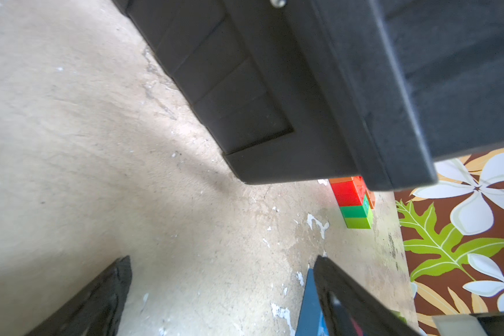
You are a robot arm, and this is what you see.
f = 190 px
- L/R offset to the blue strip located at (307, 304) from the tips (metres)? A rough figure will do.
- Right 0.08m
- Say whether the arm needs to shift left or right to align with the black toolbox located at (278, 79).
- Right
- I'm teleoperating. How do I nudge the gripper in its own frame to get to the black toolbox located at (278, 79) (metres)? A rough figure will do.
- Right 0.03m / up 0.08m / forward 0.04m
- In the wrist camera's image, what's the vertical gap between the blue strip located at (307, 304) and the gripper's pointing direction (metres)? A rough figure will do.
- Down 0.11m
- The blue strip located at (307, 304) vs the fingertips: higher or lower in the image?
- Lower
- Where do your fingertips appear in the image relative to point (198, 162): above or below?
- Below
